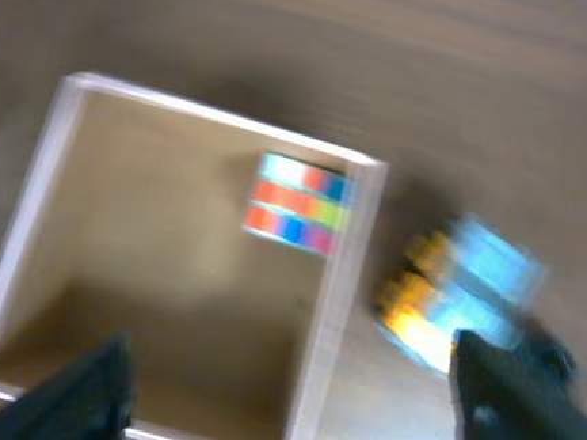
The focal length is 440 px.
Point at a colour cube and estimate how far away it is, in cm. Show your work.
Pixel: (297, 211)
Endpoints: (254, 190), (346, 218)
Span in pixels = √((346 − 254)² + (218 − 190)²) = 96 px
Actual span ≈ 6.6 cm
Distance from the camera = focal length × actual span / span in pixels = 440 × 6.6 / 96 = 30.2 cm
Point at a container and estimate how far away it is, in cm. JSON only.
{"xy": [130, 257], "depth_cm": 35.1}
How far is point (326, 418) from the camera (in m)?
0.340
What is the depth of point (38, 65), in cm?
37.3
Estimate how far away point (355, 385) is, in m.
0.345
